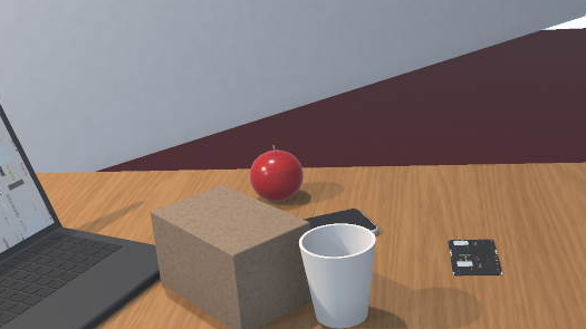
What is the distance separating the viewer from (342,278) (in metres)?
0.773

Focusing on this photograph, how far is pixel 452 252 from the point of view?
93.1 centimetres

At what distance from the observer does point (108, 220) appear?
1.096 m

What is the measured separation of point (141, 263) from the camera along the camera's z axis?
3.092 ft

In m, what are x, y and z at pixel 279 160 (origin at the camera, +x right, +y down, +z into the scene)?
(-0.018, -0.006, 1.082)

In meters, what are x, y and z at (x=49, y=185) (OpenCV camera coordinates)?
(-0.373, 0.033, 1.235)

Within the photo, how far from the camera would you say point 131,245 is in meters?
0.989

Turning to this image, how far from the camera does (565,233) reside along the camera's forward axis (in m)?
0.956

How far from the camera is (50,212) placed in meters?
1.052

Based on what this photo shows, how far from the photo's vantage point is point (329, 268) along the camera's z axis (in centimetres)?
76.9

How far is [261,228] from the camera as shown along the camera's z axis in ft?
2.698
